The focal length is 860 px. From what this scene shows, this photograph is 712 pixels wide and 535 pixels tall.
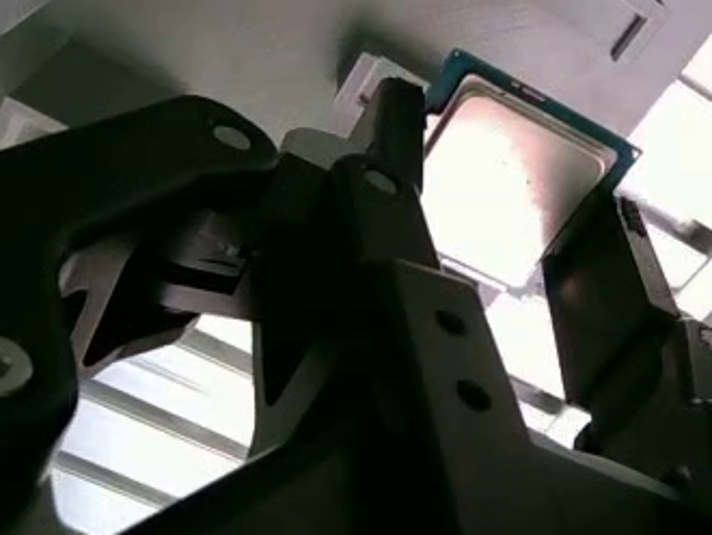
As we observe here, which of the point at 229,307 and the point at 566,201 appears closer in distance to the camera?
the point at 229,307

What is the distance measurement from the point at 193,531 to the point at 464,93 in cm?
9.0

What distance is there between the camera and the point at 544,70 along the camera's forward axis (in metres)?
0.22

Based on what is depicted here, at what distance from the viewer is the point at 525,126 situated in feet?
0.46

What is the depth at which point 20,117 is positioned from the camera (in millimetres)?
199

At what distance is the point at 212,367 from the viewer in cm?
29.9

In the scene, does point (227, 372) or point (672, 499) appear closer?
point (672, 499)

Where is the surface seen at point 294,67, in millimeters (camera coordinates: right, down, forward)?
(-16, -53, 226)

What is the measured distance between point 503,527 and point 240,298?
0.176 ft

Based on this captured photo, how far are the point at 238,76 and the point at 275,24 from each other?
0.02 m

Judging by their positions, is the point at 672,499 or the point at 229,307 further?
the point at 229,307

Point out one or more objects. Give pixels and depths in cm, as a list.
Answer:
- cpu (505,184): 14.5 cm

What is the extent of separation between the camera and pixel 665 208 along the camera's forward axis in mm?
246

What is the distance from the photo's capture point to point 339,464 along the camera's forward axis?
7.7 cm

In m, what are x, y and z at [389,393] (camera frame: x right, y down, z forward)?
(0.003, 0.012, 0.082)

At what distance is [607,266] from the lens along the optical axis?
0.14 m

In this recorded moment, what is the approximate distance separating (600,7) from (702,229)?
0.284 feet

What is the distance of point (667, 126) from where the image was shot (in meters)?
0.23
